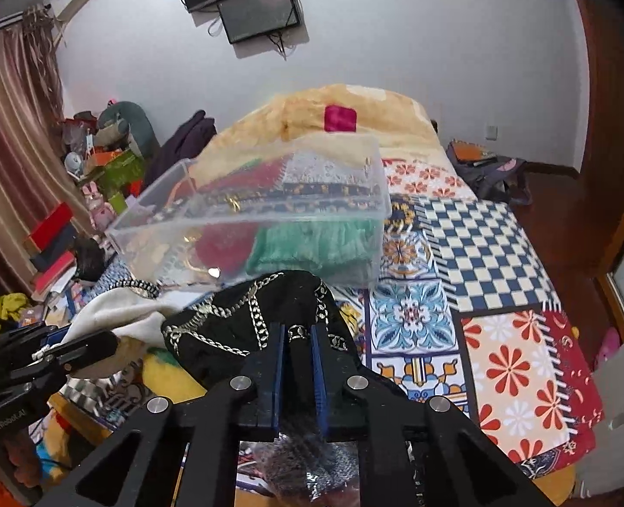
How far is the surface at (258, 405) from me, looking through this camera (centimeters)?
6.5 cm
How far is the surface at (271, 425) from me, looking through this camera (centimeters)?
5.9 cm
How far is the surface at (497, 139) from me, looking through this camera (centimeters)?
127.4 cm
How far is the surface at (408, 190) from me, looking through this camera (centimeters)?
42.5 cm
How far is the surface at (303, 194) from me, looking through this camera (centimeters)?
33.6 cm
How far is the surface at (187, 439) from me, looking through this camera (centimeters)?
5.6 cm
